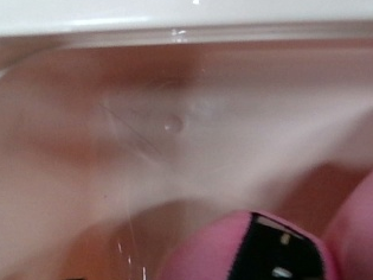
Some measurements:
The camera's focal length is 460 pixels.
**Question:** Which sits closer to the camera, pixel [103, 201] or pixel [352, 8], in this frame?
**Answer:** Pixel [352, 8]

**Question:** How far off is pixel [118, 89] from whoever took this picture (centimeters)?
**Answer:** 23.6 centimetres

**Question:** Does the camera see pixel [76, 44] from a shorter distance than pixel [57, 271]? True or false?
**Answer:** True

